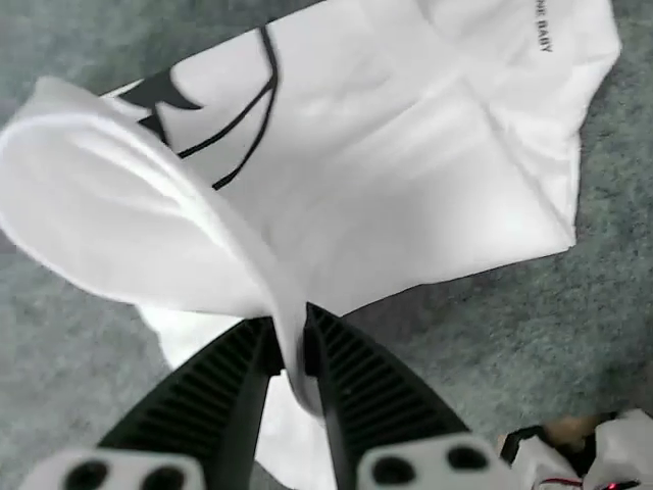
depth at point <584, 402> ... 10.2 inches.
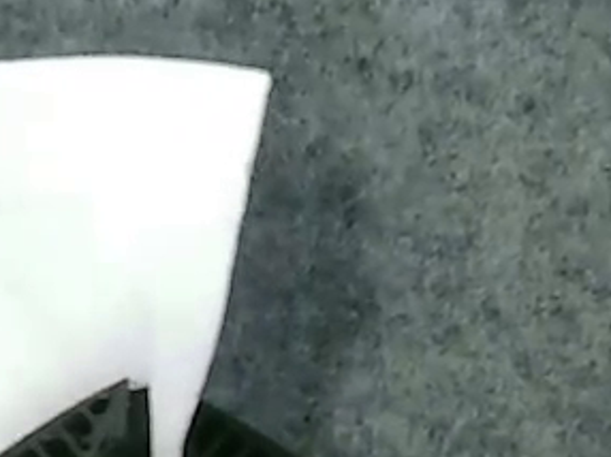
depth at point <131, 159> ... 5.1 inches.
